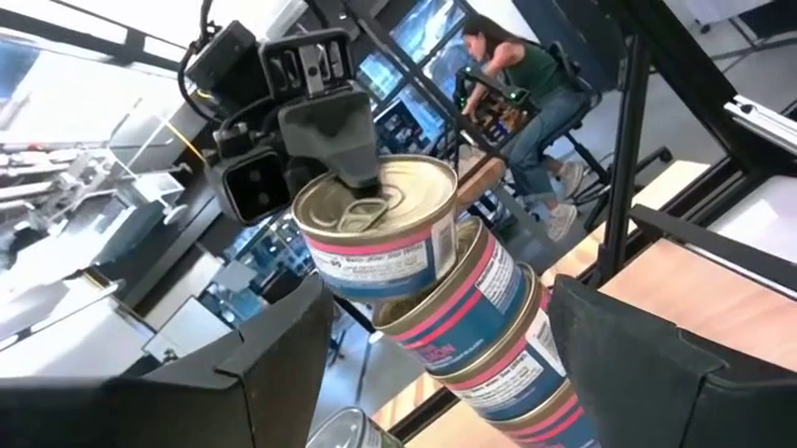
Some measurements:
The lateral move that lines the hand up with the gold lid at [379, 210] is two centimetres to the left.
The fingertips would draw even with the gold lid at [379, 210] after a forward move of nine centimetres.
